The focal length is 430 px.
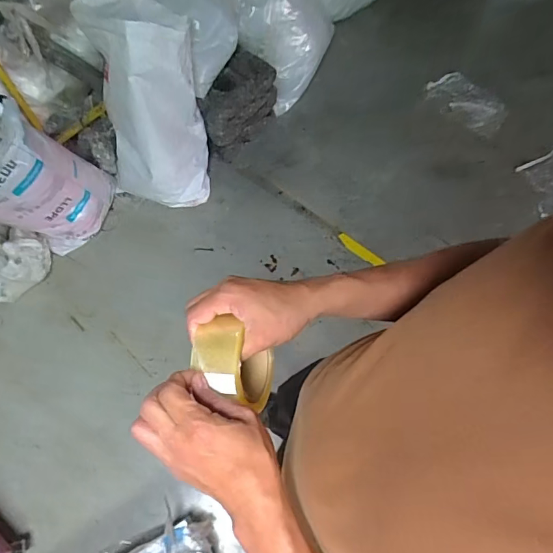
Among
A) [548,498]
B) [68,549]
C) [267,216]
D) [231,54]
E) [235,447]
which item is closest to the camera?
[548,498]

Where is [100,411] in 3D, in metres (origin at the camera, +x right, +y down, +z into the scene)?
(-0.626, 0.479, 1.450)

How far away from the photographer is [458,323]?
302 millimetres

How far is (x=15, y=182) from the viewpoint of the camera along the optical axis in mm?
1280

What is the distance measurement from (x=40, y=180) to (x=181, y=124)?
0.521m

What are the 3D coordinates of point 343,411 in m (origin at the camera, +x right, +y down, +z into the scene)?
(0.053, 0.111, 0.350)

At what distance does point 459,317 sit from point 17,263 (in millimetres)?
1554

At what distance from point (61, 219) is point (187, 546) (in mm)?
1164

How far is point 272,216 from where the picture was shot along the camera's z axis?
70.16 inches

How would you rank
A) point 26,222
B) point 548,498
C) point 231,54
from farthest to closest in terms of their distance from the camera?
1. point 231,54
2. point 26,222
3. point 548,498

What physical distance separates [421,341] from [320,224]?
151.4cm

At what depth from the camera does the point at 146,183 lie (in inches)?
64.34

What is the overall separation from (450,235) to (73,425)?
5.568 ft

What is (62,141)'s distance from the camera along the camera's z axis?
163.2cm

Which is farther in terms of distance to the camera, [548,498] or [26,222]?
[26,222]

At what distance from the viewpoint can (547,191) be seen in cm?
193.1

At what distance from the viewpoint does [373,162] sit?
1919 millimetres

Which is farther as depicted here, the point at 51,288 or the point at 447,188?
the point at 447,188

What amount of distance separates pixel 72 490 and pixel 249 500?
4.279ft

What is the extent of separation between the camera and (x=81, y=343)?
1.533 m

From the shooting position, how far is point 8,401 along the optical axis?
1.429m

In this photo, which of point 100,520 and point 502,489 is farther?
point 100,520

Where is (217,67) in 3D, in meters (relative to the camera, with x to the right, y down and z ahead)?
(-0.221, -0.756, 1.588)
